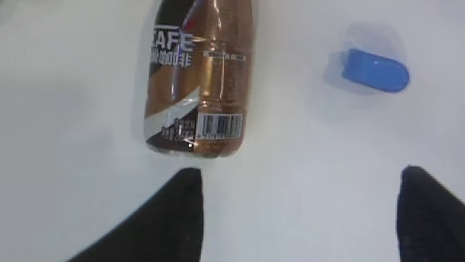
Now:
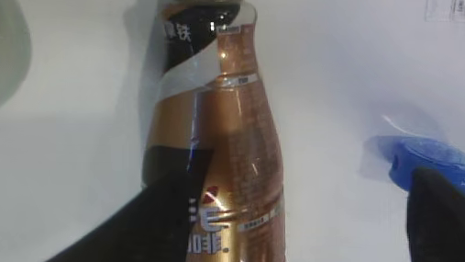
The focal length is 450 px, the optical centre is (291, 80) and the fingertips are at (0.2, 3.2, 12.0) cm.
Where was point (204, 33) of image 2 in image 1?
out of view
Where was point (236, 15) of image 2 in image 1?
out of view
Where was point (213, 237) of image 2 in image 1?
[186, 55]
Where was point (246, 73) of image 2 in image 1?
out of view
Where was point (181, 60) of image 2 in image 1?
out of view
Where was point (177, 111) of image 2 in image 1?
out of view
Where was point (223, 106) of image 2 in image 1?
out of view
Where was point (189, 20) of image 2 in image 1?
out of view
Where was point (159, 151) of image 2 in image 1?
out of view
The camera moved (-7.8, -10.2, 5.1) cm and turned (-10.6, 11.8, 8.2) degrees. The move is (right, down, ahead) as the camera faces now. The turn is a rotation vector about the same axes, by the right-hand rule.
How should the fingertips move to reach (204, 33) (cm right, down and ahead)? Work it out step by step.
Match in image 1: out of view, so can't triangulate
Depth ≈ 16.4 cm
Right of the camera = (x − centre x) × depth / focal length = (204 − 291) × 16.4 / 450 = -3.2 cm
Down from the camera = (y − centre y) × depth / focal length = (33 − 80) × 16.4 / 450 = -1.7 cm
From the fingertips = (right, down, depth) − fingertips = (-3.2, -1.7, 16.4) − (0.2, 3.2, 12.0) = (-3.4, -4.9, 4.4) cm
Between the fingers? no
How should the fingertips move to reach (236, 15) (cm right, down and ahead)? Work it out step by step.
Match in image 1: out of view, so can't triangulate
Depth ≈ 16.7 cm
Right of the camera = (x − centre x) × depth / focal length = (236 − 291) × 16.7 / 450 = -2.0 cm
Down from the camera = (y − centre y) × depth / focal length = (15 − 80) × 16.7 / 450 = -2.4 cm
From the fingertips = (right, down, depth) − fingertips = (-2.0, -2.4, 16.7) − (0.2, 3.2, 12.0) = (-2.2, -5.6, 4.7) cm
Between the fingers? no
